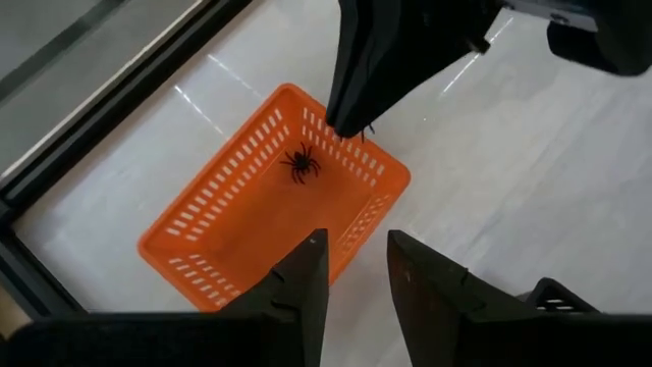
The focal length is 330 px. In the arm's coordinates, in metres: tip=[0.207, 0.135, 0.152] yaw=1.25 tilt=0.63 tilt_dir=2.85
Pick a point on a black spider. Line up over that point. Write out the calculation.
Black spider: at (302, 162)
Spot straight below the gripper: (348, 260)
Error right in the image ~ -0.036 m
Error up in the image ~ 0.082 m
Image right, in the arm's axes = (cos(yaw), sin(yaw)) = (cos(1.25), sin(1.25)) = (0.315, 0.949)
Image up, in the arm's axes = (-sin(yaw), cos(yaw)) = (-0.949, 0.315)
Move = error right * image right + error up * image up = -0.036 * (0.315, 0.949) + 0.082 * (-0.949, 0.315) = (-0.089, -0.008) m
Goal = tip + move = (0.207, 0.135) + (-0.089, -0.008) = (0.118, 0.127) m
Distance to move = sqrt((-0.089)**2 + (-0.008)**2) = 0.089 m
Lined up already (within 0.02 m)? 0.089 >= 0.02, so no
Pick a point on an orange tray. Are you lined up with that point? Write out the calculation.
Orange tray: at (242, 214)
Spot straight below the gripper: (348, 260)
Error right in the image ~ -0.082 m
Error up in the image ~ 0.039 m
Image right, in the arm's axes = (cos(yaw), sin(yaw)) = (cos(1.25), sin(1.25)) = (0.315, 0.949)
Image up, in the arm's axes = (-sin(yaw), cos(yaw)) = (-0.949, 0.315)
Move = error right * image right + error up * image up = -0.082 * (0.315, 0.949) + 0.039 * (-0.949, 0.315) = (-0.063, -0.066) m
Goal = tip + move = (0.207, 0.135) + (-0.063, -0.066) = (0.144, 0.069) m
Distance to move = sqrt((-0.063)**2 + (-0.066)**2) = 0.091 m
Lined up (within 0.02 m)? 0.091 >= 0.02, so no
